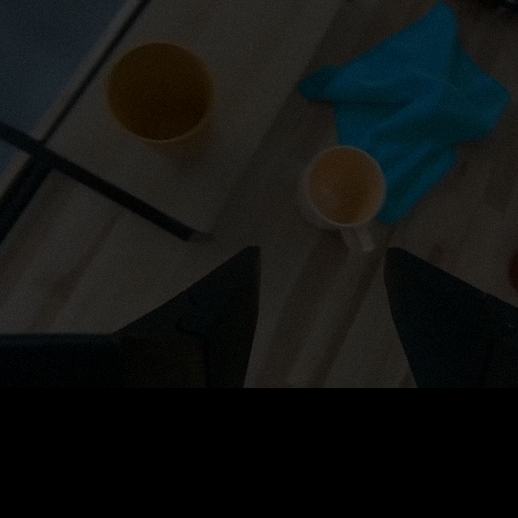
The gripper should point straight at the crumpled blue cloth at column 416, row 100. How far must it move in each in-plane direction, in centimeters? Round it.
15 centimeters to the right, then 2 centimeters up
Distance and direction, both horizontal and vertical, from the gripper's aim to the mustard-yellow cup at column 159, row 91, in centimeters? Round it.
14 centimeters to the left, then 4 centimeters up
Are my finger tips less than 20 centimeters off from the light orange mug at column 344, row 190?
No
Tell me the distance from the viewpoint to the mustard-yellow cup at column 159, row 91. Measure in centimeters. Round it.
35 centimeters
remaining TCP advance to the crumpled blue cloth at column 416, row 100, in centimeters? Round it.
39 centimeters
